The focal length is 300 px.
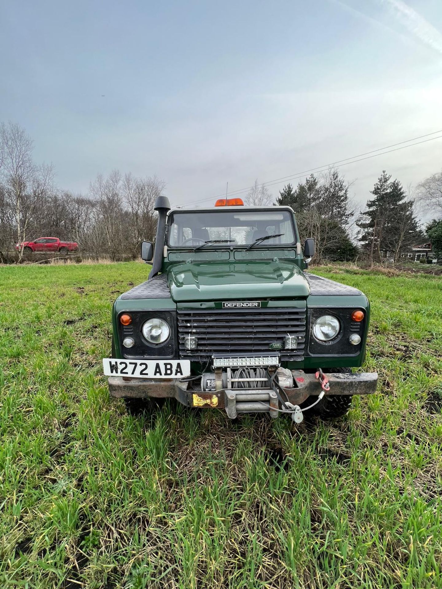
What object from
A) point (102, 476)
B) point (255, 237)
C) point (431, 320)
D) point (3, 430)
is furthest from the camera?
point (431, 320)

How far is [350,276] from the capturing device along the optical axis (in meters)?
13.9

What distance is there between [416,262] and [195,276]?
29.1 m

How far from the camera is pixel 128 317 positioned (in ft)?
6.87

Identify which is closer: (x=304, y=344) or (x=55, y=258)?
(x=304, y=344)

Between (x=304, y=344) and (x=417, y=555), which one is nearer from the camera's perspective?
(x=417, y=555)

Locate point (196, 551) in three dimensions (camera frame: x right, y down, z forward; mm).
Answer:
(-126, 1312, 1528)

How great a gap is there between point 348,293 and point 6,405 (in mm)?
3036

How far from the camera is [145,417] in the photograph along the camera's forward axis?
2512 mm

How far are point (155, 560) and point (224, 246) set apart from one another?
2494mm

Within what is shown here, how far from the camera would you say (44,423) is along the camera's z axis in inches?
99.9

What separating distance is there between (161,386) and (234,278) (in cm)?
97

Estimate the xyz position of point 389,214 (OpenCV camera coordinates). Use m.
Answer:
(16.79, -7.93, 29.81)

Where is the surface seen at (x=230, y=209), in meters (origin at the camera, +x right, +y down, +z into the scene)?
(0.10, -0.96, 3.36)

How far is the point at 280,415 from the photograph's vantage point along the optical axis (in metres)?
2.61

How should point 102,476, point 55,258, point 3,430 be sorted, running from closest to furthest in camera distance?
point 102,476 < point 3,430 < point 55,258

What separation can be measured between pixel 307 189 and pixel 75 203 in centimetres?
2888

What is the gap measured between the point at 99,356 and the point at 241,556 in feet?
9.73

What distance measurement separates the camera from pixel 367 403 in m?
2.87

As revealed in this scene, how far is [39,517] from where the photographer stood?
1.73 metres

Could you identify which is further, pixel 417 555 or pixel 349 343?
pixel 349 343

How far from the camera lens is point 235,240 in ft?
10.5

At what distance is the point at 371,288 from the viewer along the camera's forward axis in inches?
366
